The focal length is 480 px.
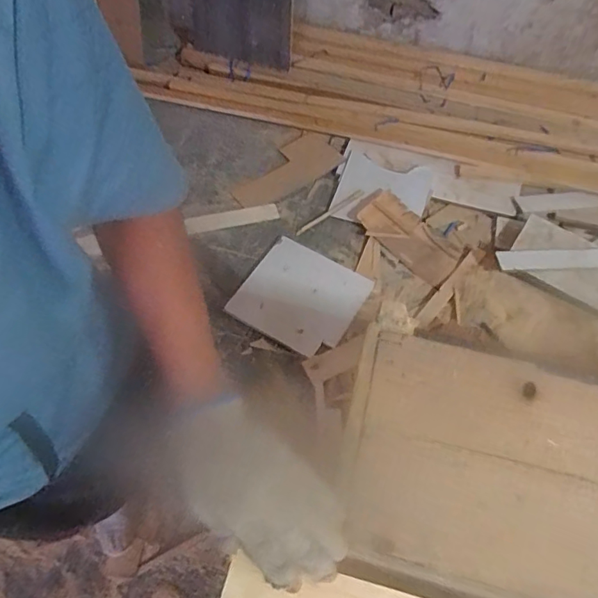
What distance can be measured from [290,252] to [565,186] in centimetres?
105.5

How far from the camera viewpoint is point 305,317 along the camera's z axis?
1.536 meters

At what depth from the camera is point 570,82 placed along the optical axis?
2002 millimetres

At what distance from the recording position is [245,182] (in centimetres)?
191.0

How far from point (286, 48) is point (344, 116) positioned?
477 mm

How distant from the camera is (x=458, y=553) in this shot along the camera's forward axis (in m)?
0.452

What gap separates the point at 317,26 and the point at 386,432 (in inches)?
87.12

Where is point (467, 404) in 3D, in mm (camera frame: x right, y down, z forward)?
(181, 114, 518)

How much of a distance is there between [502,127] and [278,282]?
3.821 feet

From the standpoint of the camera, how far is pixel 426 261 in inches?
64.99

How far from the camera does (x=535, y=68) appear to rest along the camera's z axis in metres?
2.023

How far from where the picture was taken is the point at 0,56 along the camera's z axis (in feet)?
0.658

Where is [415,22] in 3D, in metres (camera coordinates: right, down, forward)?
(0.505, -1.196, 2.081)

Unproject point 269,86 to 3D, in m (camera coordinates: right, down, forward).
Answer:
(-0.133, -0.946, 2.147)

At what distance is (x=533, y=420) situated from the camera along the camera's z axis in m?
0.511

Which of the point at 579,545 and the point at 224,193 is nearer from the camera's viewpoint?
the point at 579,545

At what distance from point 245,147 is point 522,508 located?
1798mm

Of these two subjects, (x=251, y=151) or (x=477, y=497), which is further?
(x=251, y=151)

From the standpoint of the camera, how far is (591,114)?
1.967m

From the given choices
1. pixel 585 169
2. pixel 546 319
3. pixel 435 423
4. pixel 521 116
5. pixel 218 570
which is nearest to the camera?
pixel 218 570

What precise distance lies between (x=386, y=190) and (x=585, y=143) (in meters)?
0.823

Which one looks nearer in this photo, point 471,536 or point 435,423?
point 471,536

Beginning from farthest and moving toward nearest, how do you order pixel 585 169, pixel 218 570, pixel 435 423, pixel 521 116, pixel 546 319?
pixel 521 116, pixel 585 169, pixel 546 319, pixel 435 423, pixel 218 570
